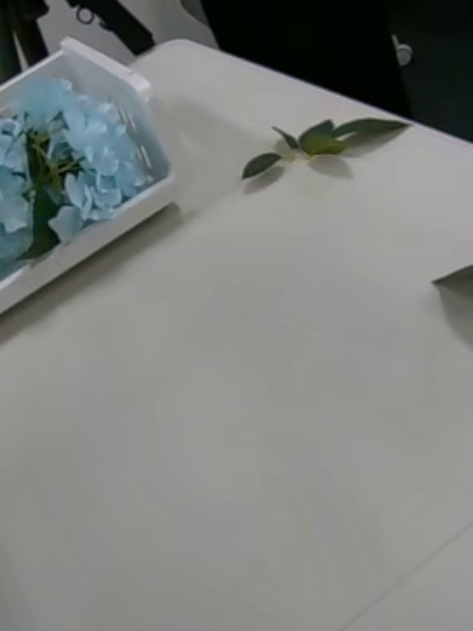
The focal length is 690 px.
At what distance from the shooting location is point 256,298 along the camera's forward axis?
0.55 meters

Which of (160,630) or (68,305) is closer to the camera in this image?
(160,630)

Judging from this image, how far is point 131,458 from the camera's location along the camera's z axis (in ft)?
1.54

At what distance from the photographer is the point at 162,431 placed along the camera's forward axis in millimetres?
478

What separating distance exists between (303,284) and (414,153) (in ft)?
0.56

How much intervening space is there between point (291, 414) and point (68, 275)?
0.32 meters

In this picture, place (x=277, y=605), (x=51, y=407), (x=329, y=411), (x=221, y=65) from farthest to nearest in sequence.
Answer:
1. (x=221, y=65)
2. (x=51, y=407)
3. (x=329, y=411)
4. (x=277, y=605)

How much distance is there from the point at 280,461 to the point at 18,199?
1.214ft

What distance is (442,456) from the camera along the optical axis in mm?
384

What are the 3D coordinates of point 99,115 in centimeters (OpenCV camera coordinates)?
(-12.5, -18.3, 64.3)

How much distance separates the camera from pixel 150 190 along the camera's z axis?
2.134 feet

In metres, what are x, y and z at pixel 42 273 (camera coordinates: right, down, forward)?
(-0.178, -0.038, 0.636)

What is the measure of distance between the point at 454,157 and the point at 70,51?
0.44 meters

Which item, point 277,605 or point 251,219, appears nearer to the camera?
point 277,605

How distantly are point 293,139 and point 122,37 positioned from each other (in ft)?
1.61

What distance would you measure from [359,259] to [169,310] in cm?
16.1

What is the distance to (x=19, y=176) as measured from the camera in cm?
63.5

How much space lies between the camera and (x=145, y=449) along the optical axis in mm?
473

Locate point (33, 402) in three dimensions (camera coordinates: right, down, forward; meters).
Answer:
(-0.164, 0.071, 0.555)

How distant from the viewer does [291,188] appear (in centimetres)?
63.9

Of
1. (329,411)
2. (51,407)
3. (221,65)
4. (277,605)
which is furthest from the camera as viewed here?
(221,65)

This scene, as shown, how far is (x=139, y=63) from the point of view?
3.371 ft

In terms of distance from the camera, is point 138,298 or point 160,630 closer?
point 160,630
